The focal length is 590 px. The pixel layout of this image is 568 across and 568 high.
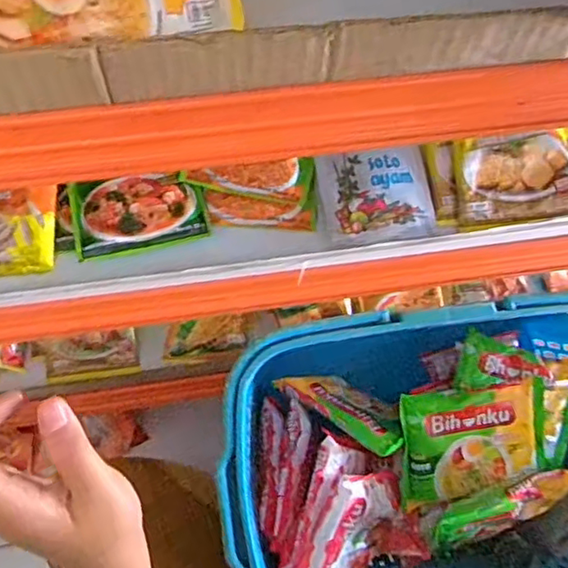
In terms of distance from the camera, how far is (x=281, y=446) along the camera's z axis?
58.0 cm

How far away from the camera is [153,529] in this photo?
623mm

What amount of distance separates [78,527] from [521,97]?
0.31 metres

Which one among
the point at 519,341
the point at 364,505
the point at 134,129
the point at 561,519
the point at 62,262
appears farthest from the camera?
the point at 519,341

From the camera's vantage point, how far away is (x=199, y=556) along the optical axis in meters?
0.64

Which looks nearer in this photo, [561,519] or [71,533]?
[71,533]

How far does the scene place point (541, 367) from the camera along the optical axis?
598mm

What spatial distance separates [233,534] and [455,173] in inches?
13.46

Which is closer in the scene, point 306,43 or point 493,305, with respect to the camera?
point 306,43

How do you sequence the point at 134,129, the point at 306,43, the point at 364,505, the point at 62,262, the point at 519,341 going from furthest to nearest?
1. the point at 519,341
2. the point at 364,505
3. the point at 62,262
4. the point at 134,129
5. the point at 306,43

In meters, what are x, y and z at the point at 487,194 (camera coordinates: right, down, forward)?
(0.166, -0.073, 0.480)

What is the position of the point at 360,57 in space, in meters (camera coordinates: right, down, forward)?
(0.035, -0.104, 0.272)

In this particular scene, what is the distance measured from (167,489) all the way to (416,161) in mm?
432

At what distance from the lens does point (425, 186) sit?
1.579 feet

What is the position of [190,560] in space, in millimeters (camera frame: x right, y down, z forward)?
(-100, 296, 632)

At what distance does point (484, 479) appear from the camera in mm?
560

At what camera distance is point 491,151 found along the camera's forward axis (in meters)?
0.48

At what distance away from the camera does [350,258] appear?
0.46 metres

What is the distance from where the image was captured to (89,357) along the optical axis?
0.67 meters

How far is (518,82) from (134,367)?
0.52m

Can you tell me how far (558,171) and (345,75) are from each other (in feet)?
0.93

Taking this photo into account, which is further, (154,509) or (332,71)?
(154,509)

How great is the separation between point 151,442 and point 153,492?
39.6 centimetres
